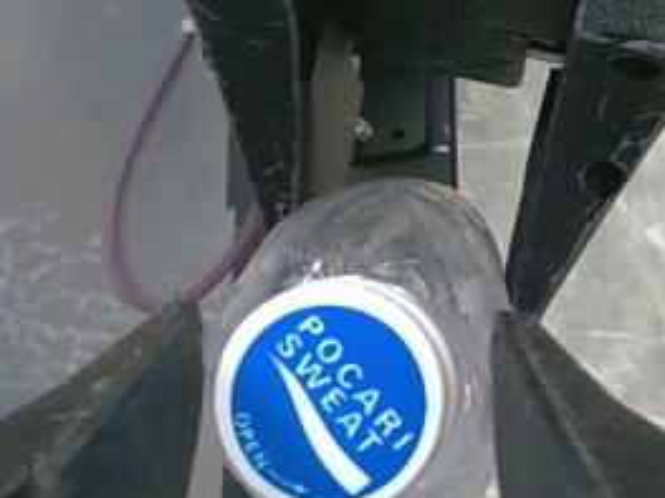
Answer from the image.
Q1. Estimate depth: point column 180, row 458. Measure in m.
A1. about 0.141 meters

Q2. Find which of point column 94, row 183 and point column 630, row 84 lies farther from the camera.
A2. point column 94, row 183

Q3. Checking: how far is point column 94, row 3 from my camera right now in m?
A3. about 0.687 meters

Q4. What is the range offset of point column 542, row 13 behind point column 375, row 312 in m?
A4. about 0.056 meters

Q5. what is distance between point column 94, row 183 and point column 375, row 312
Measure in m.
A5. about 0.523 meters

Q6. From this vantage point, how far off is point column 249, row 145 in m?
A6. about 0.216 meters

Q7. Give the 3D distance separating point column 630, row 84 and point column 249, row 145. Measure in m.
A7. about 0.077 meters

Q8. Point column 94, row 3 is how far from point column 180, row 458 in m?
A8. about 0.590 meters

